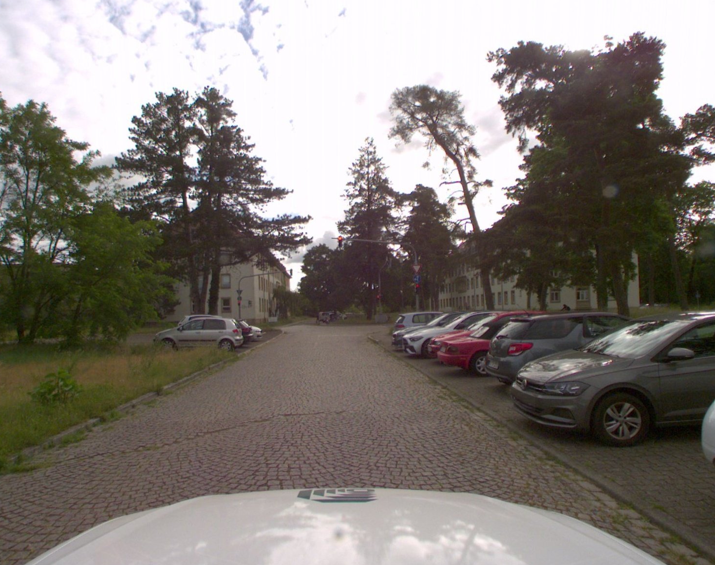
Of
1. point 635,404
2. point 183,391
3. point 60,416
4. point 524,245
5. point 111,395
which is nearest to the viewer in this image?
point 635,404

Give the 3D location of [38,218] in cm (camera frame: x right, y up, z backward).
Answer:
(-1345, 265, -1920)

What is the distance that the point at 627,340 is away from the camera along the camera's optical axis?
6109mm

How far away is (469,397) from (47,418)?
21.9 feet

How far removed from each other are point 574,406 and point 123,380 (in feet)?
27.2

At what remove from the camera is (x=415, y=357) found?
52.7 ft

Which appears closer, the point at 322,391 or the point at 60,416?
the point at 60,416

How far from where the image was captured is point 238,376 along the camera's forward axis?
1190cm

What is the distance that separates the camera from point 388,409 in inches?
297

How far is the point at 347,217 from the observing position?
67.4 metres

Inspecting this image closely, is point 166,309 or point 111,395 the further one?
point 166,309

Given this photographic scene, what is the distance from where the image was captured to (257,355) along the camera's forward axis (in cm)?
1785

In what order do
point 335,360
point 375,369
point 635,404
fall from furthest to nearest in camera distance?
point 335,360
point 375,369
point 635,404

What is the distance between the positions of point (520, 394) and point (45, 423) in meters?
6.42

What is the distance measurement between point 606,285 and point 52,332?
33.0 metres

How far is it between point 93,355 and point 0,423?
9.52 metres

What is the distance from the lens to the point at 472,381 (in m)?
10.4

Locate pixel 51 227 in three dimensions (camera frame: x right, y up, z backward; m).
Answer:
(-11.35, 2.01, -16.90)

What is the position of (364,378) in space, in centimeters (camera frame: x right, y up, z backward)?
(11, -220, -1088)

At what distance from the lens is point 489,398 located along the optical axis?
846 centimetres

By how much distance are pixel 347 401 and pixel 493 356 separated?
299cm

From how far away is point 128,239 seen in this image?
1717cm

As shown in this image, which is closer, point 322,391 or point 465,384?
point 322,391
